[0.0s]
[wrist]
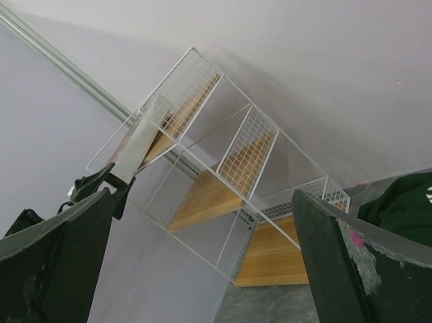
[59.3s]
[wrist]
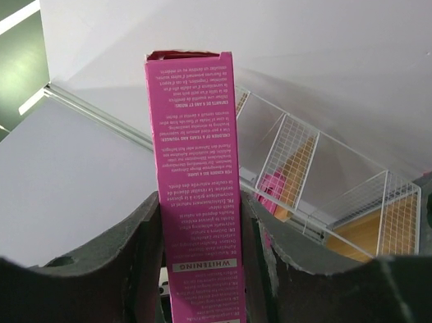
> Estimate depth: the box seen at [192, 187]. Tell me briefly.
Approximately 128 millimeters.
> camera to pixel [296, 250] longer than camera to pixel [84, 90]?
no
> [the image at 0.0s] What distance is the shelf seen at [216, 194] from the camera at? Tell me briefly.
The depth is 667 millimeters.
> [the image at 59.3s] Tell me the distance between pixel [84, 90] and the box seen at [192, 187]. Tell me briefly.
That's roughly 912 millimeters.
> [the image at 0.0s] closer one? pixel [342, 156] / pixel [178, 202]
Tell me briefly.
Going with pixel [342, 156].
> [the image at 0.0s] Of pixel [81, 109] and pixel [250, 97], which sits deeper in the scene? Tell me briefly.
Pixel [81, 109] sits farther back.
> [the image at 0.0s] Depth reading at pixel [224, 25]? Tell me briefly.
Roughly 587 millimeters.
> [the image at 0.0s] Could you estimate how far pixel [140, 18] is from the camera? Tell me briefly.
Looks like 653 millimeters.
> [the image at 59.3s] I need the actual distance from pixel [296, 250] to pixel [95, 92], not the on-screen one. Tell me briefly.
Close to 939 millimeters.
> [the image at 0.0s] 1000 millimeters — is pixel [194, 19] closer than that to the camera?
yes
